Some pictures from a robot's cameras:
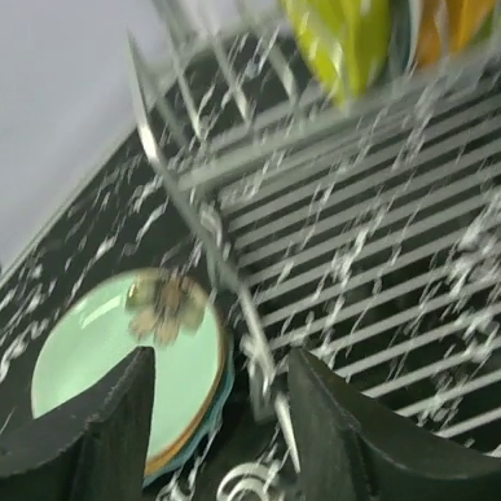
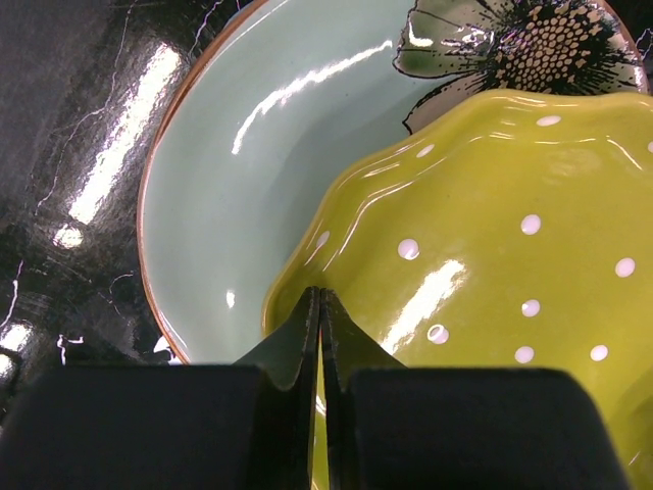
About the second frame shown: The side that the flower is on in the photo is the right.
